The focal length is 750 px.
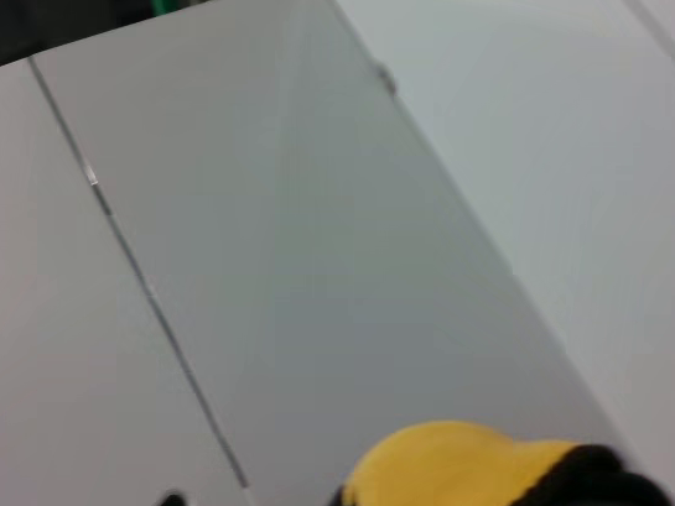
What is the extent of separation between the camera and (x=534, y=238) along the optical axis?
0.860m

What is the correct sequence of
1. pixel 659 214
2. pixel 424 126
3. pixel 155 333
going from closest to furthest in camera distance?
pixel 659 214
pixel 155 333
pixel 424 126

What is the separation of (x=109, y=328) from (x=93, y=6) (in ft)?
8.953

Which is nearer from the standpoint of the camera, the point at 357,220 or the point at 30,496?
the point at 30,496

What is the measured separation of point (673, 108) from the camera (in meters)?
0.632

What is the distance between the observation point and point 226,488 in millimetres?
759

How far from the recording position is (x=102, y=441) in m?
0.763

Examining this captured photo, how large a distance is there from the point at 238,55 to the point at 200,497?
1.871ft

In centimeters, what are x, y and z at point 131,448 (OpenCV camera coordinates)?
(-20.6, 19.6, 76.3)

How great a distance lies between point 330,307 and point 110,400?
253mm

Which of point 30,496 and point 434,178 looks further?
point 434,178

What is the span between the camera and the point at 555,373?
86.9 centimetres

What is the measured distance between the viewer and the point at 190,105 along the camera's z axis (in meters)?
0.964

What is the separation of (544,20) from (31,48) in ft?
9.725

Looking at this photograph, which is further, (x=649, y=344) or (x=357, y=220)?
(x=357, y=220)

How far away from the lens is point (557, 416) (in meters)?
0.846

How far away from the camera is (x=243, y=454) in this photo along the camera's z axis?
775 millimetres

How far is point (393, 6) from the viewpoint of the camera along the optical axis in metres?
0.953

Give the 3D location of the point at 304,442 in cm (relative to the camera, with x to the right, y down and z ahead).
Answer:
(-3.5, 19.9, 79.0)

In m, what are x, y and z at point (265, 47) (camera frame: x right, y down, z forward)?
(-0.097, -0.279, 1.024)

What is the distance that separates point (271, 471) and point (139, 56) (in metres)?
0.559

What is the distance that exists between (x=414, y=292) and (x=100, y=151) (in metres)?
0.412

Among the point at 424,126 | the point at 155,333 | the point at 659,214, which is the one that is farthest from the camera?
the point at 424,126
